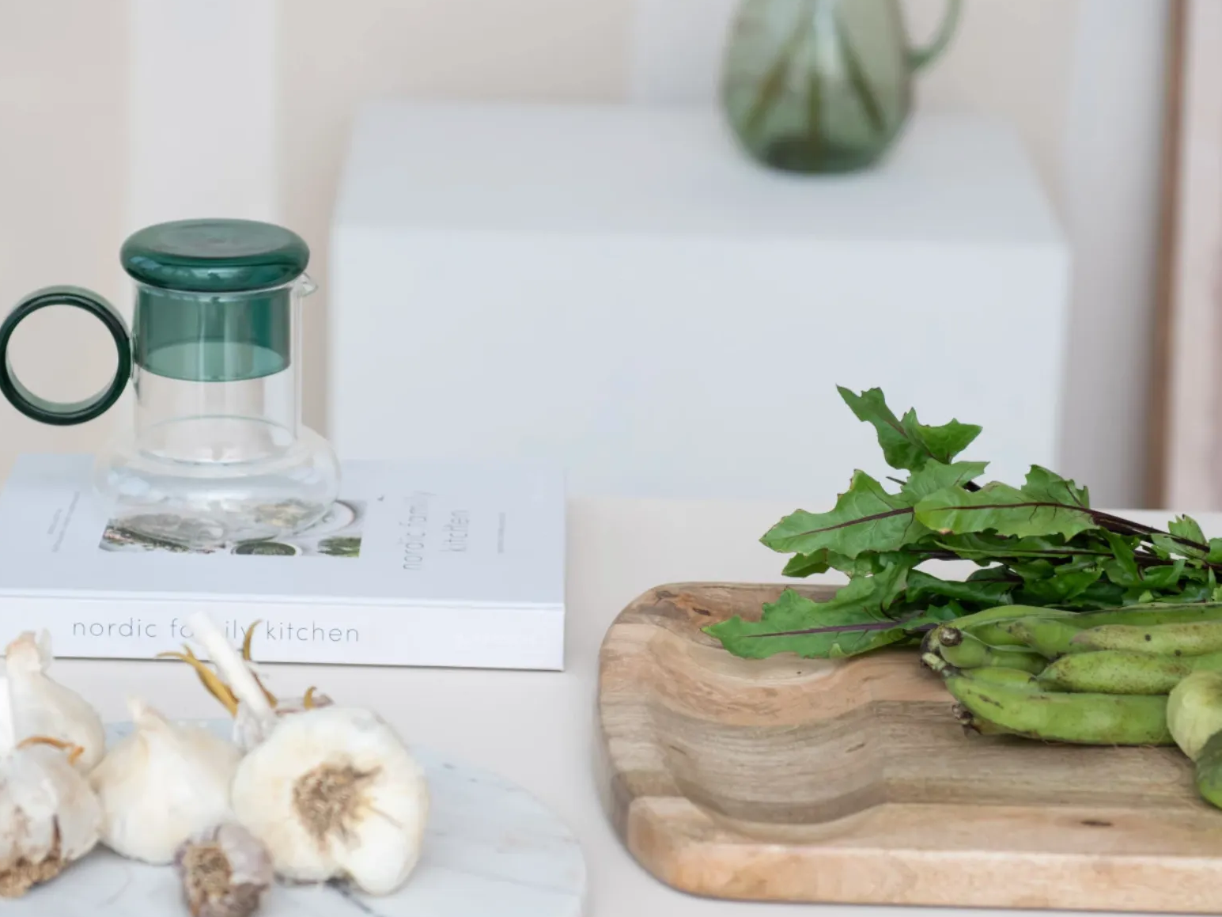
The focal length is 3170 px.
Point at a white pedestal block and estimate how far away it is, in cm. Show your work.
Pixel: (683, 295)
Edge pixels: (329, 283), (1061, 312)
Span in the image = sqrt((1061 - 329)**2 + (312 - 283)**2) = 733 px
Actual span ~ 48.7 cm
Distance = focal length * actual span / span in the image = 3170 * 48.7 / 733 = 210.6 cm
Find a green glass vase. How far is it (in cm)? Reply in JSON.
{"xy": [829, 35], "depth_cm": 214.5}
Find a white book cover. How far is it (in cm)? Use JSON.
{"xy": [293, 590], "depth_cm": 130.3}
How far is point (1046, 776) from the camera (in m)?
1.19
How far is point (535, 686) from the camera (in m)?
1.30
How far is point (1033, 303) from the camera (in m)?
2.08
